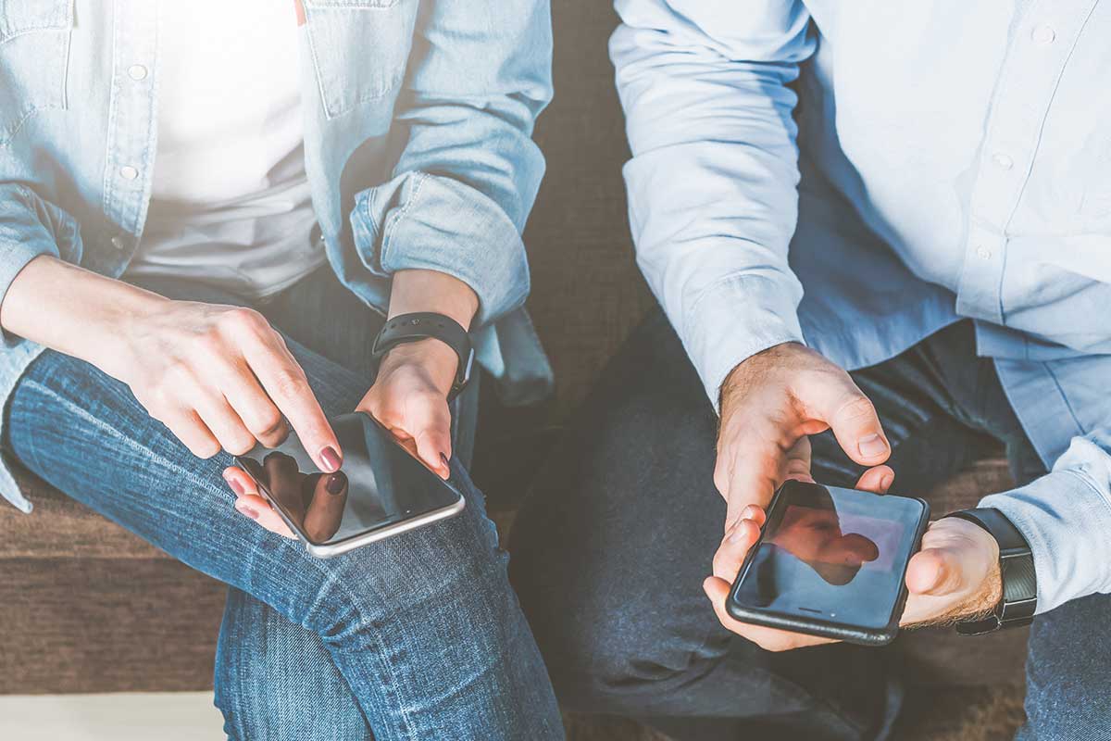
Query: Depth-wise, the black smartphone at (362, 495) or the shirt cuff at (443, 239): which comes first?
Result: the black smartphone
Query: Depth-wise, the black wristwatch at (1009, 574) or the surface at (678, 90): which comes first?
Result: the black wristwatch at (1009, 574)
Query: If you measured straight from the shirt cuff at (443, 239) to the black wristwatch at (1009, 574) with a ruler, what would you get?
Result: 15.9 inches
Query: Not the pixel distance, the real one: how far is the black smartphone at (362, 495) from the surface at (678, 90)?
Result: 14.3 inches
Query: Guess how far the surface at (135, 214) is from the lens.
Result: 37.0 inches
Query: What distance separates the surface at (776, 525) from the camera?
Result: 32.9 inches
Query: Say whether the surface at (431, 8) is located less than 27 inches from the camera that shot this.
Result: no
